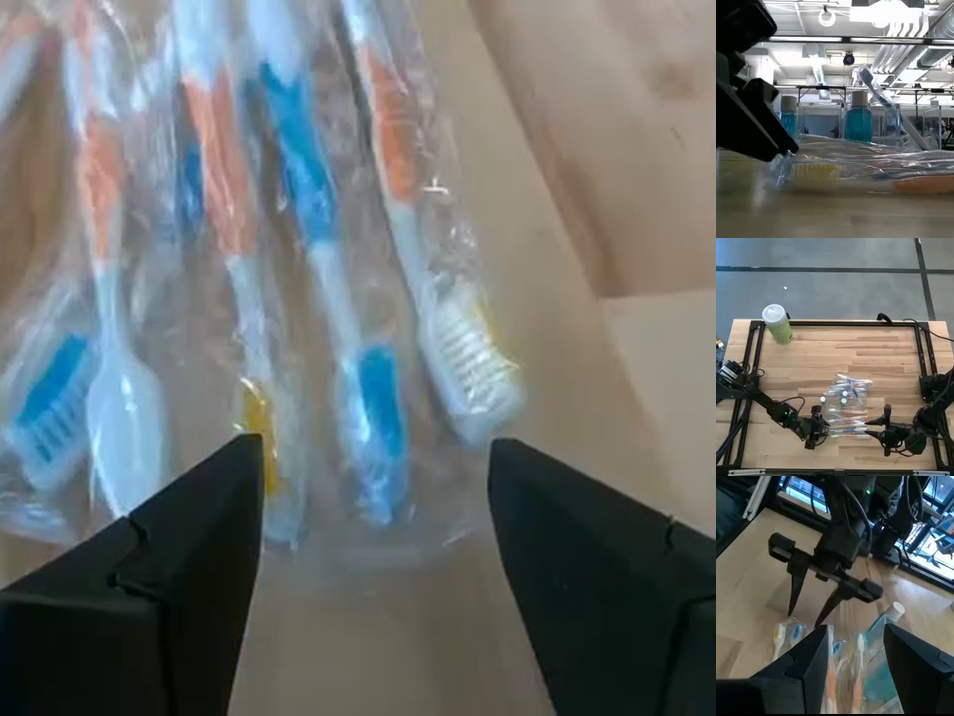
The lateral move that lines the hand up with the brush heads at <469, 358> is 2.4cm to the right.
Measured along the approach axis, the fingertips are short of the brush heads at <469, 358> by 3.8cm.
